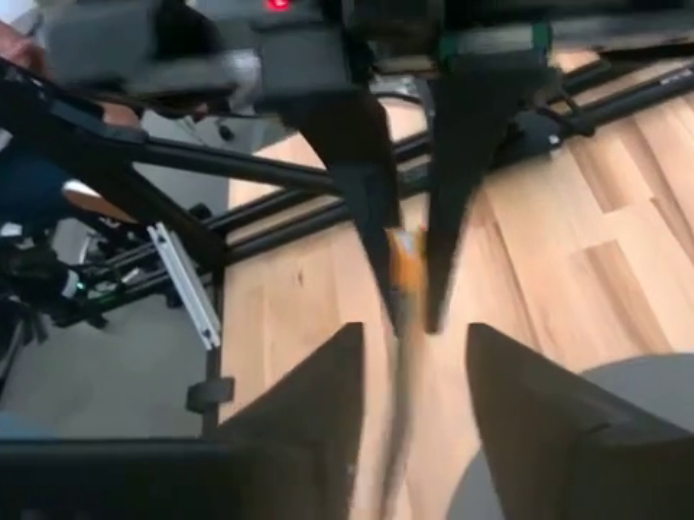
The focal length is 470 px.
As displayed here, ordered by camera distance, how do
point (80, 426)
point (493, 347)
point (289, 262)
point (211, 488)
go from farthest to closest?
point (80, 426) → point (289, 262) → point (493, 347) → point (211, 488)

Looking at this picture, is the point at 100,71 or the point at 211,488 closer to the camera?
the point at 211,488

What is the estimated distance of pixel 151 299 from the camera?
6.271 ft

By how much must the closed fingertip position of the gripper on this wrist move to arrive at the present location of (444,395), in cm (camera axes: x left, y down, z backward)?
(-6.9, 10.0, -29.8)

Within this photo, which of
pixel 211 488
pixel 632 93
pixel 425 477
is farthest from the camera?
pixel 632 93

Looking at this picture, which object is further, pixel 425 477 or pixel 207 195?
pixel 207 195

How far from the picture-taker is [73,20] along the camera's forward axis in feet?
0.39

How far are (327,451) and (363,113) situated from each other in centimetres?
8.6

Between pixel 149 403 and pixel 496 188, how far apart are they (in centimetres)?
154.4

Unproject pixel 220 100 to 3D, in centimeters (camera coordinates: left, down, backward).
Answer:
(4.0, -5.1, -15.3)

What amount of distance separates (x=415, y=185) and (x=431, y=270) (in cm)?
39.6

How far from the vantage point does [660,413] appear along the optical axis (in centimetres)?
32.7

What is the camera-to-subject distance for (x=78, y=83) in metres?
0.12

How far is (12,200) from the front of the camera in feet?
4.60

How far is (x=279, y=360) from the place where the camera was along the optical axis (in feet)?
1.65

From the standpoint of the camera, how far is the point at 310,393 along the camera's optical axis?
7.0cm

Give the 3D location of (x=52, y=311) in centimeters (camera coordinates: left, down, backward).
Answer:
(39.9, 7.0, -66.0)

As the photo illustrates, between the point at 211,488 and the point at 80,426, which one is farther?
the point at 80,426

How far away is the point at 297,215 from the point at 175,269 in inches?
5.98

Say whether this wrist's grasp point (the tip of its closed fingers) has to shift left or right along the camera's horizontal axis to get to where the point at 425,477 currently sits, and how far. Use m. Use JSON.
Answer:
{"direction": "right", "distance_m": 0.048}

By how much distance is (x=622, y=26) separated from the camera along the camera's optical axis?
114mm

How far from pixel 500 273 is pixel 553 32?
1.123ft

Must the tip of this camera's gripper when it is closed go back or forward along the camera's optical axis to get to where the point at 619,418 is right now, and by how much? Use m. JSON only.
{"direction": "back", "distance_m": 0.047}

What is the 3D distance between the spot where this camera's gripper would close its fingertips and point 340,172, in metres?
0.05

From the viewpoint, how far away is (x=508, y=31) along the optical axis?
0.377 ft

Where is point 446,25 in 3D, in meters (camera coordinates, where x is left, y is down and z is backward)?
(-0.026, -0.060, -0.119)

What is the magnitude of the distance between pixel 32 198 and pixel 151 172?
1.08m
